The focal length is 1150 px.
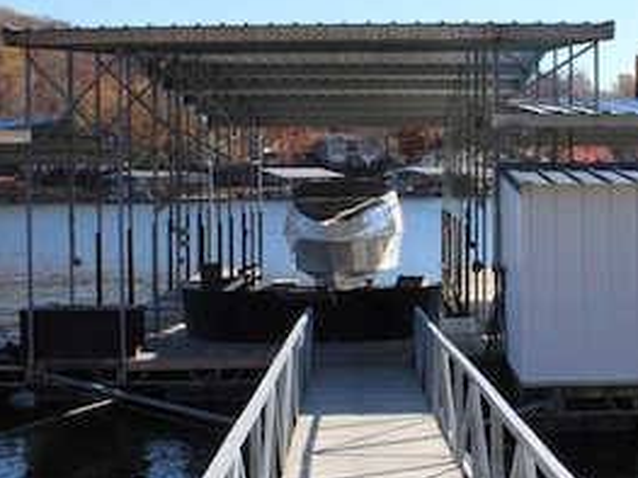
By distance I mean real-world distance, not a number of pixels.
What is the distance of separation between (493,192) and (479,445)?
302 inches

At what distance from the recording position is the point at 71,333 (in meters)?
15.2

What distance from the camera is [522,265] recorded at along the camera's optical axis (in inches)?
497

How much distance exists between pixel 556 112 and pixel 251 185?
45.4 feet

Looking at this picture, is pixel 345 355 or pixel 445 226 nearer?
pixel 345 355

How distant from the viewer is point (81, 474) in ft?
43.3

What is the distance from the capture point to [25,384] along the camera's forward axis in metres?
15.5

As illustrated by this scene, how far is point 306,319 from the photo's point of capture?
12498mm

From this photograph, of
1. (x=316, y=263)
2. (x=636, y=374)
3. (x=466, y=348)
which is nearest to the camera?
(x=636, y=374)

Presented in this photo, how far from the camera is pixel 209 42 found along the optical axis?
45.9 ft

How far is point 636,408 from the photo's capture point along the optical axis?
13123 mm

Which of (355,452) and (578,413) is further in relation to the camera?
(578,413)

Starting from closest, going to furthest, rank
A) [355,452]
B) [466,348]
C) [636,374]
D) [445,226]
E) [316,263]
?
[355,452]
[636,374]
[466,348]
[316,263]
[445,226]

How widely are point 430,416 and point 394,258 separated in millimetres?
12019

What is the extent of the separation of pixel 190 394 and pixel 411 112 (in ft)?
34.9

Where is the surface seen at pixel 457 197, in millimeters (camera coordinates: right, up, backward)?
(2679, 798, -22090)

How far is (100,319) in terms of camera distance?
49.3 feet

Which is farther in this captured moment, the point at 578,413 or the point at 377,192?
the point at 377,192

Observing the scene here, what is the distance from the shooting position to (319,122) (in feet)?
83.2

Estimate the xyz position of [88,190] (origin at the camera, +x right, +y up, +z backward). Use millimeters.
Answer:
(-15894, 3372, -80973)

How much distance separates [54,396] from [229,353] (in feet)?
8.64

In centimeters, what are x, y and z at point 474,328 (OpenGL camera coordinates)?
(229, -132, -1680)

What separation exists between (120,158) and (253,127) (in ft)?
31.8
